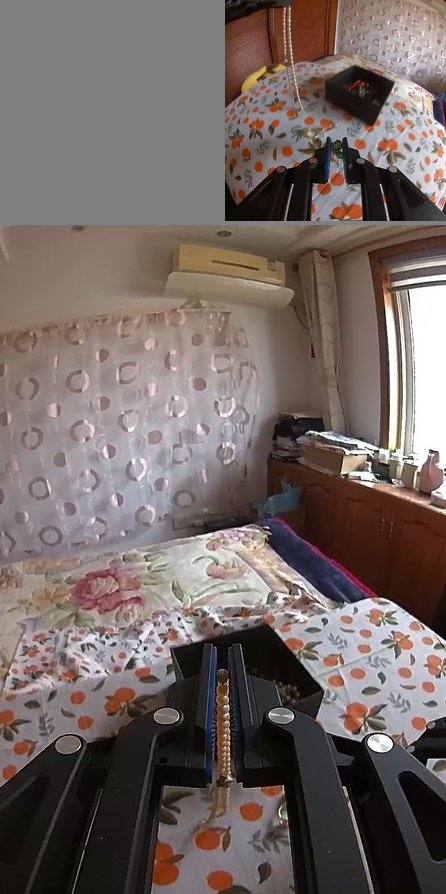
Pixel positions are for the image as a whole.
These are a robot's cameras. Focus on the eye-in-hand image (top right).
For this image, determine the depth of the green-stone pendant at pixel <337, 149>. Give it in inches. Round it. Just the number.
4
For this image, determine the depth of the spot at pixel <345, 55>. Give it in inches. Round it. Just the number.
48
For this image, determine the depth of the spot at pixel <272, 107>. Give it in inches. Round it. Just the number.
9
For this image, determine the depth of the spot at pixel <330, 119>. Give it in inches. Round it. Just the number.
8
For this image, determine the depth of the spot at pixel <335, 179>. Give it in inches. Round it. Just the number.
5
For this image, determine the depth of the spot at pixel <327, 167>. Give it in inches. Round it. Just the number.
3
